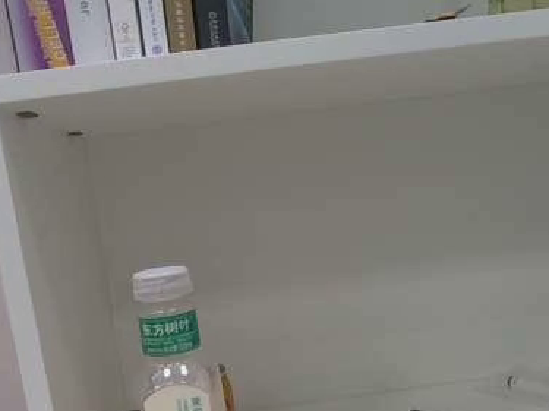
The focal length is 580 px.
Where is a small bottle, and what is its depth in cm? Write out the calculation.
Position in the image: (177, 394)
Opposite edges: (146, 371), (206, 366)
Apparent size = sqrt((206 - 146)^2 + (371 - 366)^2) = 60 px
True size ≈ 4.1 cm
Depth = focal length * true size / apparent size = 580 * 4.1 / 60 = 39.6 cm
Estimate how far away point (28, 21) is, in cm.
42.8
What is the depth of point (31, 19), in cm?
42.7
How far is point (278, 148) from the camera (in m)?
0.626
